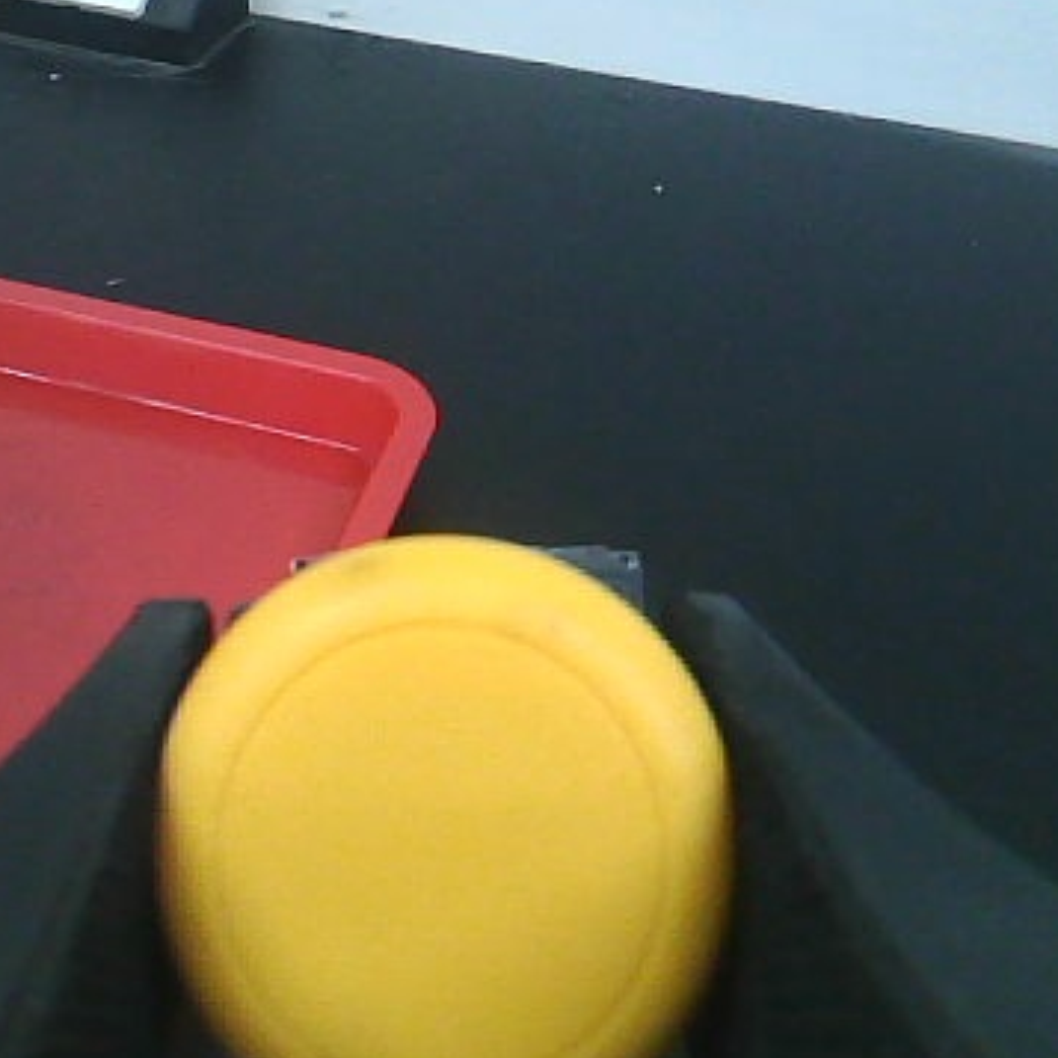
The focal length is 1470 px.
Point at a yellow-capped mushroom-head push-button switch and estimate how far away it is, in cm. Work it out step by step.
Position in the image: (446, 834)
Edge pixels: (164, 817), (727, 817)
Apparent span = 727 - 164 = 563 px
Physical span ~ 3.4 cm
Depth = focal length * physical span / apparent span = 1470 * 3.4 / 563 = 8.9 cm
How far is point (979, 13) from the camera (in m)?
0.792
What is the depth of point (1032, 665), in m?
0.505
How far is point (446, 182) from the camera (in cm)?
75.3
